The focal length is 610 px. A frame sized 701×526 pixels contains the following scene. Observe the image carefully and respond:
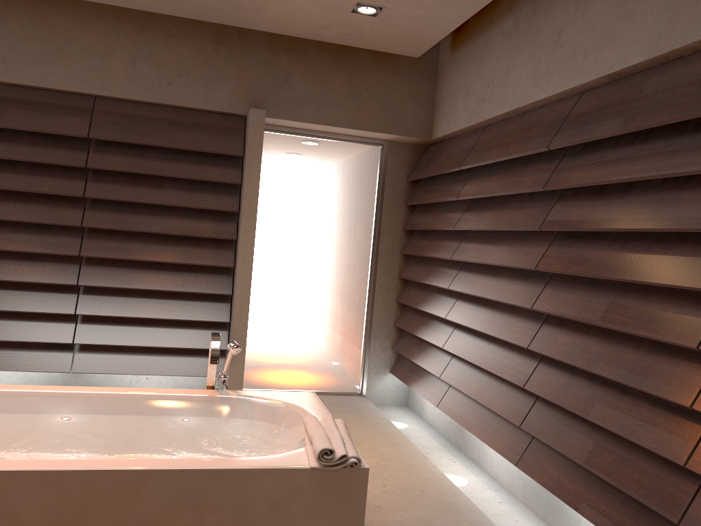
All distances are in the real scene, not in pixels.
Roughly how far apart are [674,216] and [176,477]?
1820 millimetres

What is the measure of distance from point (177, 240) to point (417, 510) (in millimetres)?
2362

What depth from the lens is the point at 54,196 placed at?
12.9ft

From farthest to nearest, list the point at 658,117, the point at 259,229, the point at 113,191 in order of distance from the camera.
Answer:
the point at 259,229
the point at 113,191
the point at 658,117

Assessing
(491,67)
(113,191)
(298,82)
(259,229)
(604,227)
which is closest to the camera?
(604,227)

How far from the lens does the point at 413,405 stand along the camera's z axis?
473cm

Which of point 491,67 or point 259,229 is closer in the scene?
point 491,67

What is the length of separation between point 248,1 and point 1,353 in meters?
2.66

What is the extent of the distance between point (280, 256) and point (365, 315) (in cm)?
82

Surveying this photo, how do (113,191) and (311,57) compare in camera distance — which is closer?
(113,191)

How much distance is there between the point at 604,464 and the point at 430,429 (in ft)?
6.64

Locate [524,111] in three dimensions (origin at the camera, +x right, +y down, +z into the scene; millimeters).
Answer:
(969, -840, 3378)

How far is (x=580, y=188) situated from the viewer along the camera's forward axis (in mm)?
2747

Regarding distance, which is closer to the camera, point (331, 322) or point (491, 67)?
point (491, 67)

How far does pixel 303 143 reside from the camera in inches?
180

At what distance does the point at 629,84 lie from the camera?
8.26 ft

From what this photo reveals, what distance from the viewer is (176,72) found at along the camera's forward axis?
4.04m

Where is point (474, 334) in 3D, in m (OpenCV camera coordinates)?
(0.73, 0.42, 3.58)

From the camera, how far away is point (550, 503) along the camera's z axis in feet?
9.52

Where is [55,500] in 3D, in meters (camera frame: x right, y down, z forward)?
(-0.81, 0.65, 1.67)

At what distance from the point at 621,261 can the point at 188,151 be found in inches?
113

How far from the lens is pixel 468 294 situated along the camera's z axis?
3550 millimetres

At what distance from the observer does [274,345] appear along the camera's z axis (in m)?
4.59
